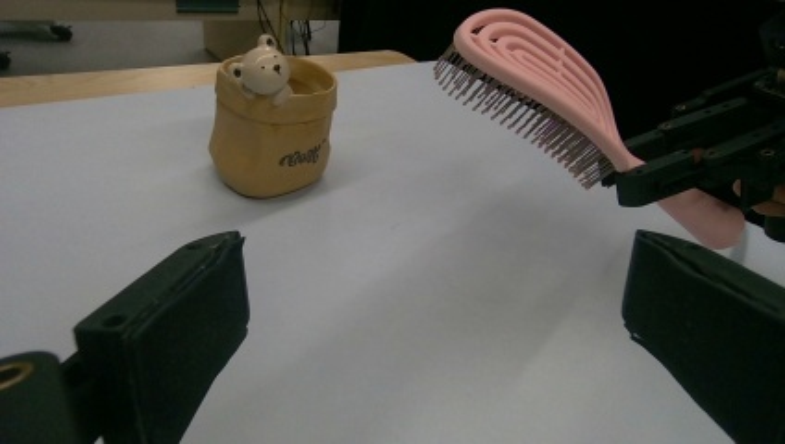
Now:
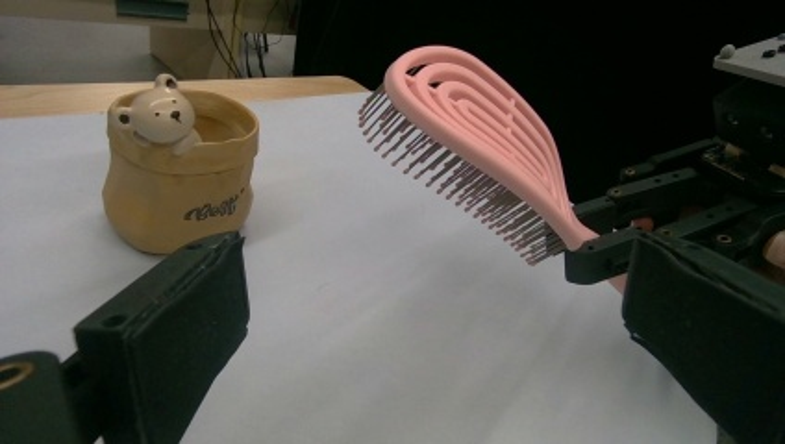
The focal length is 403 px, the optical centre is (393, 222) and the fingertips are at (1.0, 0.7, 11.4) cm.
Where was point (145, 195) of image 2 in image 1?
[248, 143]
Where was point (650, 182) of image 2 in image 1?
[701, 113]
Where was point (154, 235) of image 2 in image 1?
[253, 180]
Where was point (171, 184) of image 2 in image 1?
[269, 132]
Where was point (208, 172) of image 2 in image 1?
[298, 122]
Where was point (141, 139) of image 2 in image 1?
[248, 91]
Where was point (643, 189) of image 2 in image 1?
[693, 120]
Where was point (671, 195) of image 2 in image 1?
[721, 123]
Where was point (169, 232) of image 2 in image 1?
[266, 176]
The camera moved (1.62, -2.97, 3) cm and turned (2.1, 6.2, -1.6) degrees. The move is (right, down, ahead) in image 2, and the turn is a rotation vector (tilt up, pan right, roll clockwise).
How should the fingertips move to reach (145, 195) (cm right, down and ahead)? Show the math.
Same point in image 1: (248, 143)
Lens distortion: small
With the camera's turn undone = (248, 143) rotated by (-2.1, -6.2, 1.6) degrees = (200, 150)
Shift in x = 200 - 145 = 55 px
Pixels from centre = 200 - 393 = -193 px
Depth = (focal length * move right - pixels from centre * move ahead) / shift = (403 * 1.62 - (-193) * 3) / 55 = (652.86 - (-579)) / 55 = 1231.86 / 55 = 22.4 cm
Right of the camera = (x - centre x) * depth / focal length = (145 - 393) * 22.4 / 403 = -13.8 cm
Down from the camera = (y - centre y) * depth / focal length = (195 - 222) * 22.4 / 403 = -1.5 cm
From the fingertips = (right, down, depth) - fingertips = (-13.8, -1.5, 22.4) - (1.0, 0.7, 11.4) = (-14.8, -2.2, 11.0) cm
Is that point where the fingertips would close? no
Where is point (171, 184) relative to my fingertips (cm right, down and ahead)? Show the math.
Same point in image 1: (269, 132)
Lens distortion: small
With the camera's turn undone = (269, 132) rotated by (-2.1, -6.2, 1.6) degrees = (223, 140)
Shift in x = 223 - 171 = 52 px
Pixels from centre = 223 - 393 = -170 px
Depth = (focal length * move right - pixels from centre * move ahead) / shift = (403 * 1.62 - (-170) * 3) / 52 = (652.86 - (-510)) / 52 = 1162.86 / 52 = 22.4 cm
Right of the camera = (x - centre x) * depth / focal length = (171 - 393) * 22.4 / 403 = -12.3 cm
Down from the camera = (y - centre y) * depth / focal length = (184 - 222) * 22.4 / 403 = -2.1 cm
From the fingertips = (right, down, depth) - fingertips = (-12.3, -2.1, 22.4) - (1.0, 0.7, 11.4) = (-13.3, -2.8, 11.0) cm
Is that point where the fingertips would close? no
